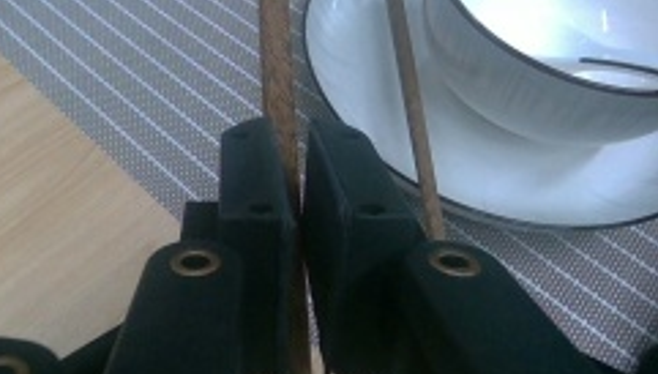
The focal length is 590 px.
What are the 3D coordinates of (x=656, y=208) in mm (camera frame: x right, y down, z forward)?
(113, 7, 227)

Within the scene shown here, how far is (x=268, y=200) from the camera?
0.08 m

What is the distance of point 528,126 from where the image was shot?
22.5 centimetres

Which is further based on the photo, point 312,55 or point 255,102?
point 255,102

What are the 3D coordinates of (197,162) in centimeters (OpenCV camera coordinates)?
(-5.6, -1.0, 24.6)

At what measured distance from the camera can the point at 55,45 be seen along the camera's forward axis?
0.891 ft

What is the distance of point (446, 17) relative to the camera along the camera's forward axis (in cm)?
21.5

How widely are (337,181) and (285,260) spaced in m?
0.01

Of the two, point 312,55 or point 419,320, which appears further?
point 312,55

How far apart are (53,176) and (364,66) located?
0.15 m

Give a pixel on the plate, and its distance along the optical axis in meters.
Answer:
[367, 80], 0.272 meters

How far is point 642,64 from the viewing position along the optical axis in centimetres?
20.8

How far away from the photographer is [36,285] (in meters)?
0.21

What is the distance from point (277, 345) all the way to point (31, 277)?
16.7 centimetres

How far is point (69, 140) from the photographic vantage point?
0.802 ft

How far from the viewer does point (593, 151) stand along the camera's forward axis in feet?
0.86

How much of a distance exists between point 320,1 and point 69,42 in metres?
0.12

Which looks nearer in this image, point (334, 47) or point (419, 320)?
point (419, 320)
